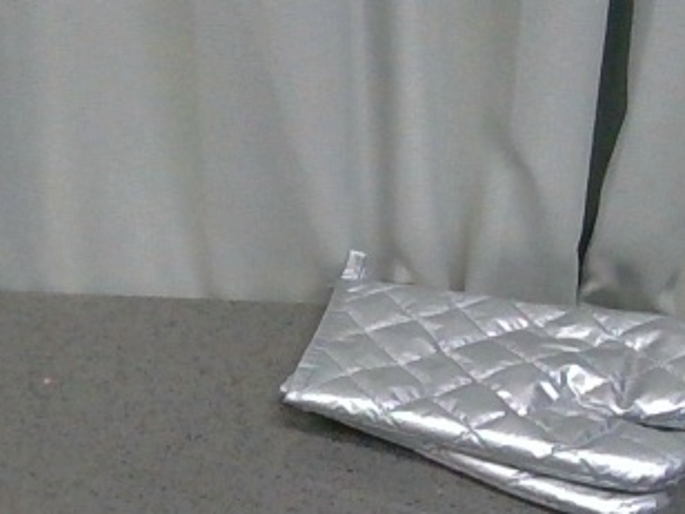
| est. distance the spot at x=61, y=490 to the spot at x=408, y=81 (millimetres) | 329 |
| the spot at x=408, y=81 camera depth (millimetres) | 586 |
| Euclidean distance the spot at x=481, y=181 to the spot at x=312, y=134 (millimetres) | 119 |
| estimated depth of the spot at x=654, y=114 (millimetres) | 589 |
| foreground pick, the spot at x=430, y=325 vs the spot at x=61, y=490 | spot at x=61, y=490 |
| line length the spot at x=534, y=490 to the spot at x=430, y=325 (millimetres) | 130 |
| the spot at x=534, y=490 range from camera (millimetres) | 476 |
